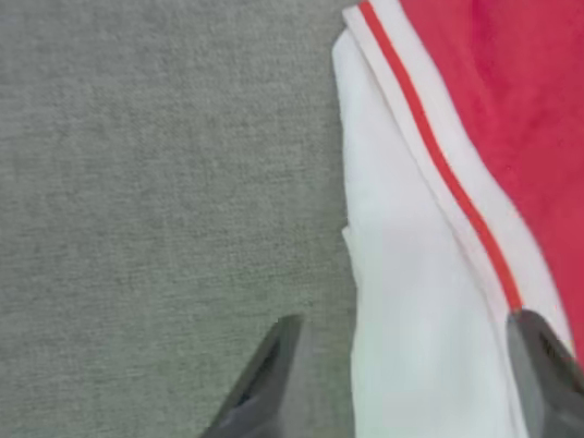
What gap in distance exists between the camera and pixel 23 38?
0.537ft

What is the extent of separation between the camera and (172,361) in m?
0.162

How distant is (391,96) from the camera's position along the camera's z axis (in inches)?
5.76

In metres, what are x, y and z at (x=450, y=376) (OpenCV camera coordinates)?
(0.039, 0.040, 0.129)

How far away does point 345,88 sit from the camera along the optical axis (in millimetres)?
152

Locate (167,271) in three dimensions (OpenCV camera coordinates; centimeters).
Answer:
(-3.4, 1.5, 16.1)

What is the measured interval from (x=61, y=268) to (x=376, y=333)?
89mm

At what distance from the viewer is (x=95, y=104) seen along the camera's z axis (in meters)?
0.162

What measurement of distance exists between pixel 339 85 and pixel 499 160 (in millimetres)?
50

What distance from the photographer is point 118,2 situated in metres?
0.162

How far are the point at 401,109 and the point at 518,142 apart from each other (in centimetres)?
3.5

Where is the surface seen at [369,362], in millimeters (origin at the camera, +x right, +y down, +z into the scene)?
(20, 38, 138)

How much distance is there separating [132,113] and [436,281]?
0.312 feet

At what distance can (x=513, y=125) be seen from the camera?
14.5cm

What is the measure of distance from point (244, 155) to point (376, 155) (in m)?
0.038

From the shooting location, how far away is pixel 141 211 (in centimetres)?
16.1

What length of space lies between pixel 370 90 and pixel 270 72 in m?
0.029

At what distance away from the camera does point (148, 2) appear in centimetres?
16.1
